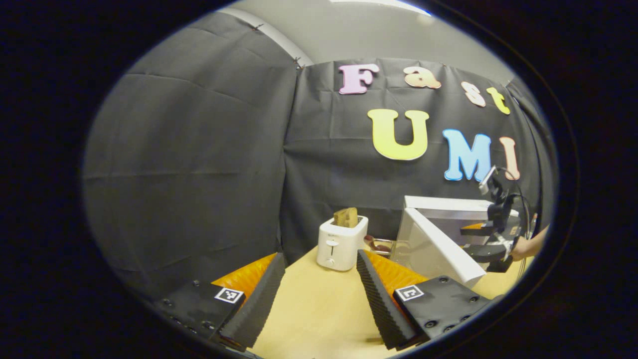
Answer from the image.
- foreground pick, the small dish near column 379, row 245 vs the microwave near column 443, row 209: The microwave.
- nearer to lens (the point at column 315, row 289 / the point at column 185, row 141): The point at column 315, row 289.
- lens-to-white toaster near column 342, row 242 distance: 0.447 meters.
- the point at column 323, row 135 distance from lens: 0.865 meters.
